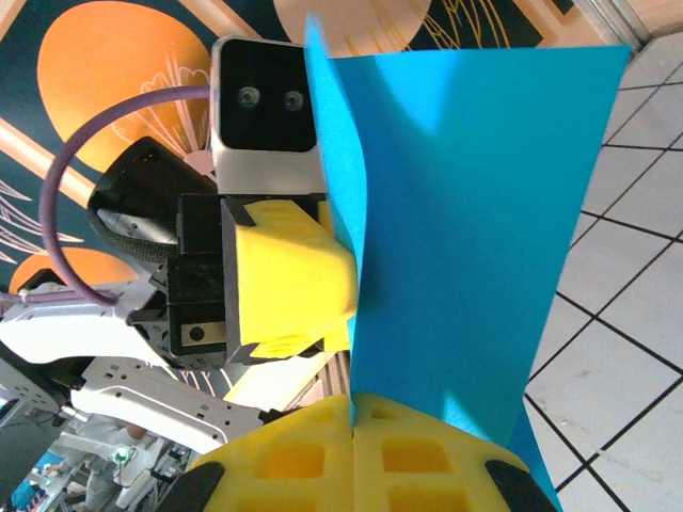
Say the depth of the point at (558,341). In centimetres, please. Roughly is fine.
42 cm.

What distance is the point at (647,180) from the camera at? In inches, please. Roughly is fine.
18 in.

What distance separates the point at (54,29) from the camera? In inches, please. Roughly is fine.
24 in.

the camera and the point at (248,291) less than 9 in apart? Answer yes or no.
Yes.

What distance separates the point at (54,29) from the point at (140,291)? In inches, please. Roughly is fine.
21 in.

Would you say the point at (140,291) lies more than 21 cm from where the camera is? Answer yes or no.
Yes.

